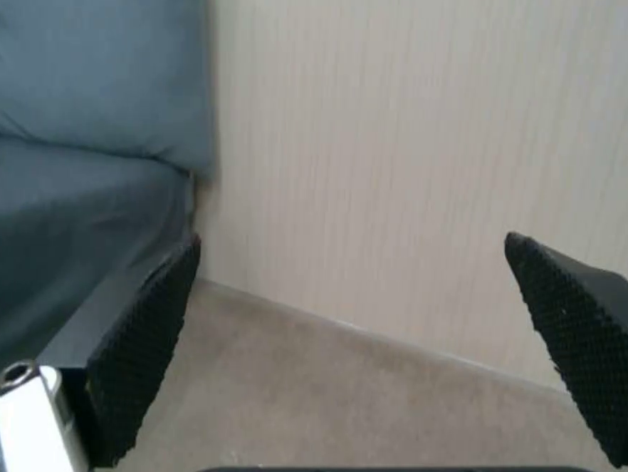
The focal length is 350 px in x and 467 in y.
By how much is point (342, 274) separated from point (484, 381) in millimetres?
419

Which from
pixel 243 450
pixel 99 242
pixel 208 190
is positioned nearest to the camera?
pixel 243 450

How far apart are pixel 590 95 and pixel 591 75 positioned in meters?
0.029

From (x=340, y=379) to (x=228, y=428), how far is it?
27.5 cm

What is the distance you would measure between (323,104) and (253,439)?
60.2 cm

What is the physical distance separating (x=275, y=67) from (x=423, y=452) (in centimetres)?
75.6

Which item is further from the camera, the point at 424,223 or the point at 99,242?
the point at 424,223

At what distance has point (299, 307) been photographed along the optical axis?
41.41 inches

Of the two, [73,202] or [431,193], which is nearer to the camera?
[73,202]

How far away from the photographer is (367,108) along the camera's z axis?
85.0cm

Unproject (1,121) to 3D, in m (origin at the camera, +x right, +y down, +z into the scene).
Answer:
(-0.842, -0.231, 0.954)

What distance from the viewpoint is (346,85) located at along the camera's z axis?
0.858 meters

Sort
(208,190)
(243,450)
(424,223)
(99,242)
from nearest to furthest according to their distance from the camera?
(243,450), (99,242), (424,223), (208,190)

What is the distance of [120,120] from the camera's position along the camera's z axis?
90.3cm

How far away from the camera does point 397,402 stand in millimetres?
778

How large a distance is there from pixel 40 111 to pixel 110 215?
384mm

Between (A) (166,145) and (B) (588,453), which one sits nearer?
(B) (588,453)

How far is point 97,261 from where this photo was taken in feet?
2.442

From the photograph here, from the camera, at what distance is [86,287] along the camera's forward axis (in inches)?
28.59

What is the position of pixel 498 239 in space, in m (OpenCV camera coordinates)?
(0.434, 0.007, 0.810)

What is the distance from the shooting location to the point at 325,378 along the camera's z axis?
82.2 cm

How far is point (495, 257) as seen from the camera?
2.700 ft

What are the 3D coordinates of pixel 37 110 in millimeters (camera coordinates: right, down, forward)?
(-727, -246, 927)
